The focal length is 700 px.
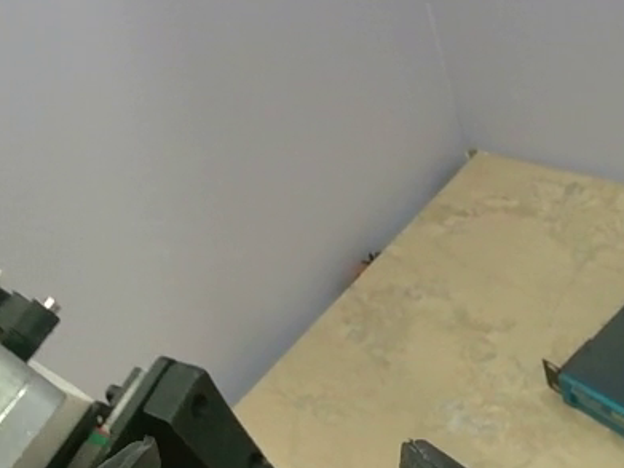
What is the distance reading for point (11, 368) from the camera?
0.509 ft

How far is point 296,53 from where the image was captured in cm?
72.7

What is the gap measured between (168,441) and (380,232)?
69.2cm

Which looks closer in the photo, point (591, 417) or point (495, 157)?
point (591, 417)

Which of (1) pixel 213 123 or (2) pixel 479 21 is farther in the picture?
(2) pixel 479 21

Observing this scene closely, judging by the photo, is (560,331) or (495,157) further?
(495,157)

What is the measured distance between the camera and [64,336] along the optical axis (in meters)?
0.644

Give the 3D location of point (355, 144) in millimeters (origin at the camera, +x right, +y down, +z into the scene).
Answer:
(49, -102, 815)

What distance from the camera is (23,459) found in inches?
6.02

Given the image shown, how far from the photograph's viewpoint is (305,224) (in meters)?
0.799

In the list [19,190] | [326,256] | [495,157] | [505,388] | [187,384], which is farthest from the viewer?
[495,157]

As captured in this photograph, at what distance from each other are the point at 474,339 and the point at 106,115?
0.418 meters

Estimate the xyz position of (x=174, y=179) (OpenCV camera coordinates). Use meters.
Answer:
(-0.134, -0.052, 0.675)

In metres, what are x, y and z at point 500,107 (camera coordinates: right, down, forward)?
(0.226, -0.150, 0.856)

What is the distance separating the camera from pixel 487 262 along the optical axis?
2.555 ft

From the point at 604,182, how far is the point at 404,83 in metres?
0.255

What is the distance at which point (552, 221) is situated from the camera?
0.788 meters

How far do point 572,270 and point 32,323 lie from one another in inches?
25.84

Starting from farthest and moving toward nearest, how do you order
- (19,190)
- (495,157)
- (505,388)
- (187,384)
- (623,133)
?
(495,157) → (623,133) → (505,388) → (19,190) → (187,384)

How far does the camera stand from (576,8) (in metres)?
0.700

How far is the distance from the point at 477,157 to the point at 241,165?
0.354 metres

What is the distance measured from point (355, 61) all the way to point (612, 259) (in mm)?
344

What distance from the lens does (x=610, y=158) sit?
0.787m
